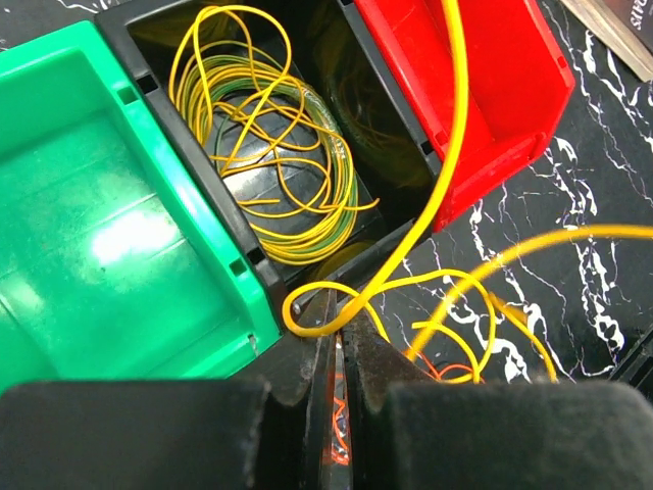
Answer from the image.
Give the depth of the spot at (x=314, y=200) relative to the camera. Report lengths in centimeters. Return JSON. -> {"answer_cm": 29.5}
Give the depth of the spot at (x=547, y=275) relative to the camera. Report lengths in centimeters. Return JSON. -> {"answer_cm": 36.7}
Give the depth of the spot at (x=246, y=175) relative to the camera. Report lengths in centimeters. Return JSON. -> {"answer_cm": 28.5}
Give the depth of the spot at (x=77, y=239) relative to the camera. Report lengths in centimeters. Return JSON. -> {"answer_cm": 25.2}
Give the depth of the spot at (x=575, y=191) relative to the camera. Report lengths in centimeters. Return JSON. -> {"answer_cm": 38.1}
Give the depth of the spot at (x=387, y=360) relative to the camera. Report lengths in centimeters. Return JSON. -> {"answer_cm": 8.9}
